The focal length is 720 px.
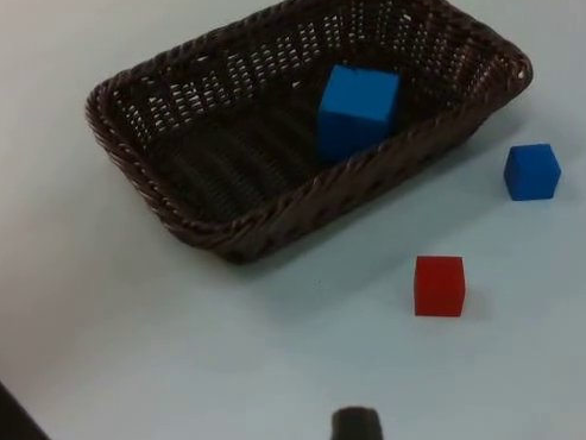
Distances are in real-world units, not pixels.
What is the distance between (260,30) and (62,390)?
1.034ft

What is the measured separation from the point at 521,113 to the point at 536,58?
0.079 m

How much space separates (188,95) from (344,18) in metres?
0.155

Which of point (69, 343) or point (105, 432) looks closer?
point (105, 432)

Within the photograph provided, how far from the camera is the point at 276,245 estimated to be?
0.501m

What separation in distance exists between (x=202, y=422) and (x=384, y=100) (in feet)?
0.836

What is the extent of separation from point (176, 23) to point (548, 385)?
19.32 inches

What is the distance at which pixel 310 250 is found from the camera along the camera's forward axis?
51.2cm

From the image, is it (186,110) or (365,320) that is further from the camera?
(186,110)

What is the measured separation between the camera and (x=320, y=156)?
56.2 centimetres

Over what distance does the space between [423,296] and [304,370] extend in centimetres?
8.9

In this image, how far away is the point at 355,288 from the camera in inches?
19.17

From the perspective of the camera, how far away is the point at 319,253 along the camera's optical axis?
510 millimetres

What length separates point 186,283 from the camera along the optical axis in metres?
0.497

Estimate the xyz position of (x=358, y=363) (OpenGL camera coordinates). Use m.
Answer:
(0.041, -0.089, -0.446)

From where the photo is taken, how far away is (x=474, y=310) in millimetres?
469

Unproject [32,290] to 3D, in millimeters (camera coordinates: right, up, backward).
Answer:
(-179, -49, -500)

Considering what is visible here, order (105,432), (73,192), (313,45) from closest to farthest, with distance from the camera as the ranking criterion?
(105,432) → (73,192) → (313,45)

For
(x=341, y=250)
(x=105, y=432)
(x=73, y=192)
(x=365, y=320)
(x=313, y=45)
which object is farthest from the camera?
(x=313, y=45)

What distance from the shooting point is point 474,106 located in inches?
20.14

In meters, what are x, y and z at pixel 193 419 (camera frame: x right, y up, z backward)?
(-0.059, -0.118, -0.426)

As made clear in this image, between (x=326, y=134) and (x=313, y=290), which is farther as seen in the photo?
(x=326, y=134)

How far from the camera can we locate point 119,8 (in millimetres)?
744
